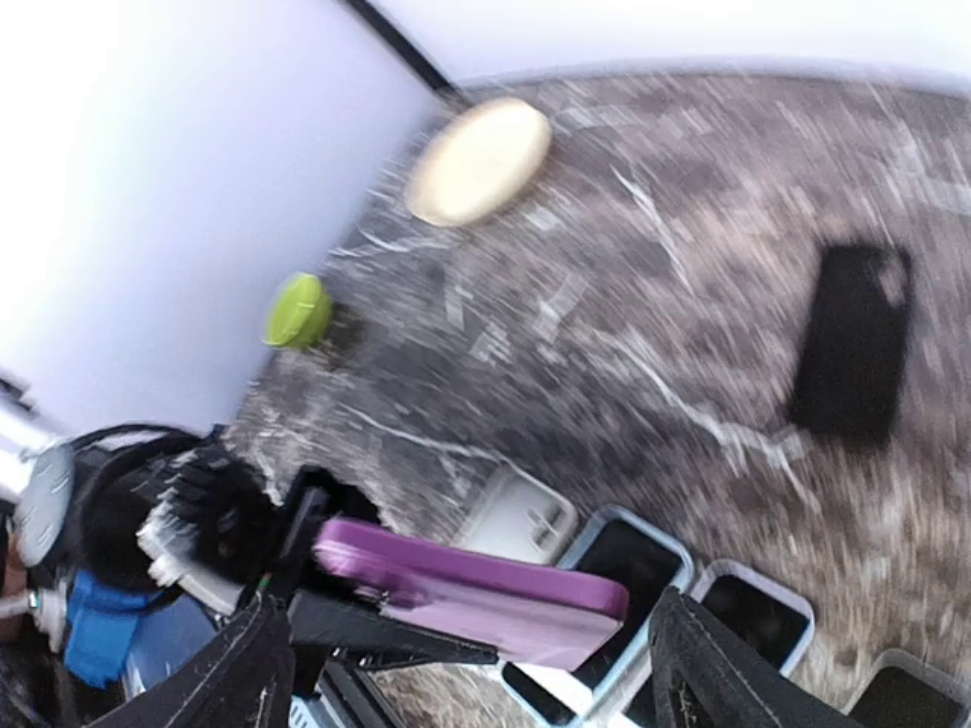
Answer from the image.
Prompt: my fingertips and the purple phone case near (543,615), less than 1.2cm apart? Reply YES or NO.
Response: NO

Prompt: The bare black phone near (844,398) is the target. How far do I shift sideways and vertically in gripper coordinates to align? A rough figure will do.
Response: 23cm to the right; 5cm down

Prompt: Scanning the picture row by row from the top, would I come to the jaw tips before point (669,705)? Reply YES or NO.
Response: YES

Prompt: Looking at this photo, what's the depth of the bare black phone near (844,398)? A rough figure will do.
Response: roughly 27cm

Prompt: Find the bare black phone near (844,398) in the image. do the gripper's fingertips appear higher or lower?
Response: lower

